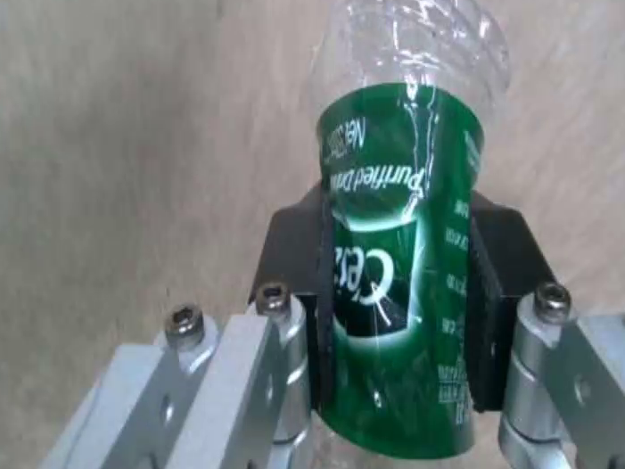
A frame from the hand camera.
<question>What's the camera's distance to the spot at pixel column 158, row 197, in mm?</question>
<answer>About 279 mm</answer>
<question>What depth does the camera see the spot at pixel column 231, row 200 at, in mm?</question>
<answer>About 274 mm</answer>
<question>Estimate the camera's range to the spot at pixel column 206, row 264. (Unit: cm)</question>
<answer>About 26.8 cm</answer>
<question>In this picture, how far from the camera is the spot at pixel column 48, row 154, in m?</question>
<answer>About 0.298 m</answer>
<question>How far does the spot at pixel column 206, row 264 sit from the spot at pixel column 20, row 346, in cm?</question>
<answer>About 11.7 cm</answer>
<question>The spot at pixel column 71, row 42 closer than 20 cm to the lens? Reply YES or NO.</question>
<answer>NO</answer>
